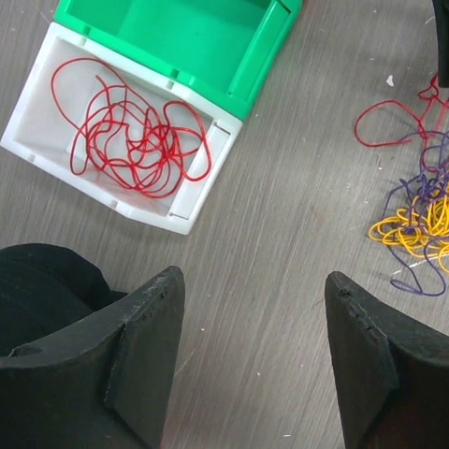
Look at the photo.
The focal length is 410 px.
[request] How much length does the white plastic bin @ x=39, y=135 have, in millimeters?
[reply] 187 mm
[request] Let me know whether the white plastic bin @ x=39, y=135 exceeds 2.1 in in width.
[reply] yes
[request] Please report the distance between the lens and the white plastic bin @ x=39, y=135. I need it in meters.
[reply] 0.385 m
